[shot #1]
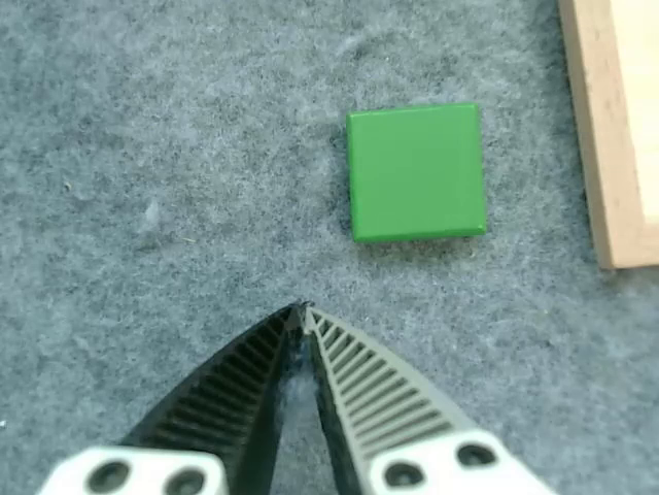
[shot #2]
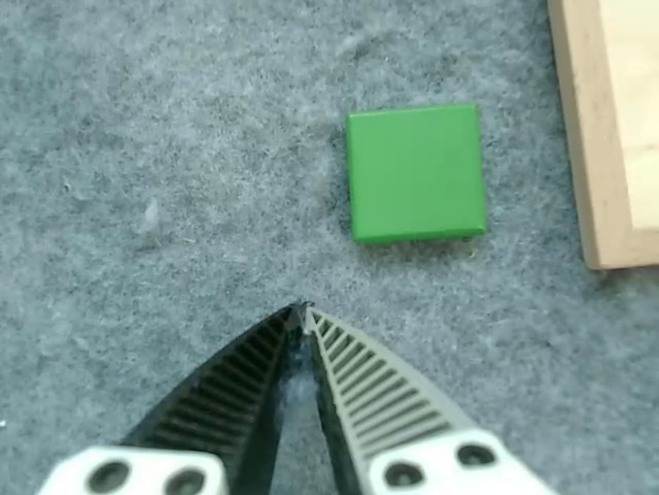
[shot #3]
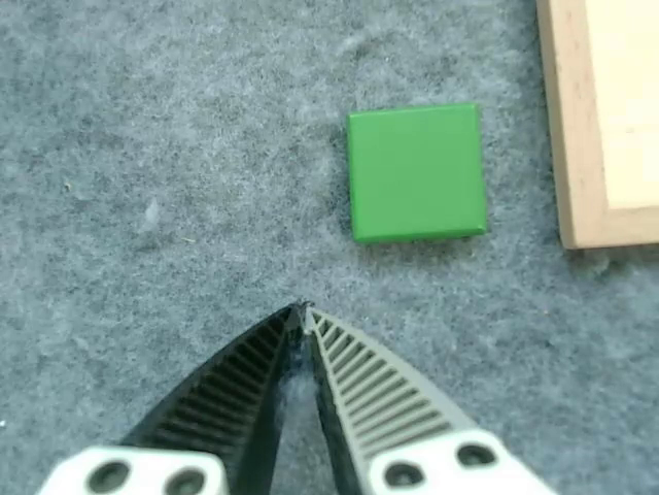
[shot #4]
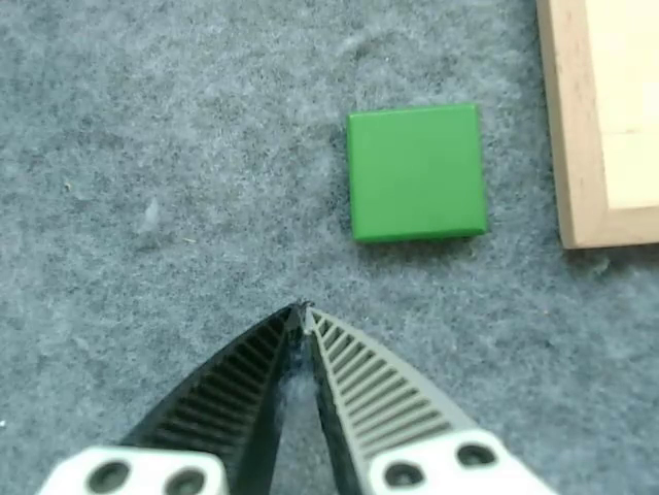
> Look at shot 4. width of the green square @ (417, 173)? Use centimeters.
3.4
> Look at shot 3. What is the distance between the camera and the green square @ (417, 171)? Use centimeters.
12.2
